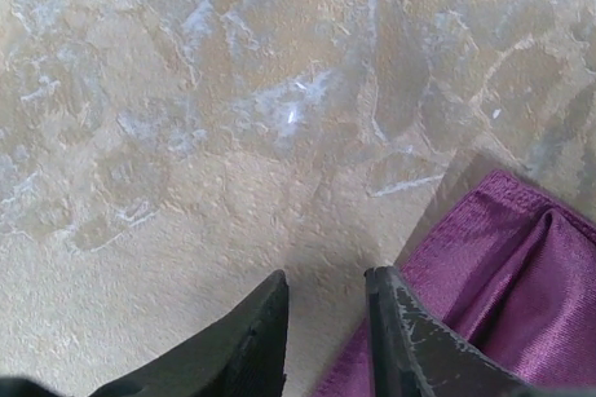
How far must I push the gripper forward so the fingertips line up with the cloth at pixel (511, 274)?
0.2 in
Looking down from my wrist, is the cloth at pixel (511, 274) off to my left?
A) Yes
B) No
B
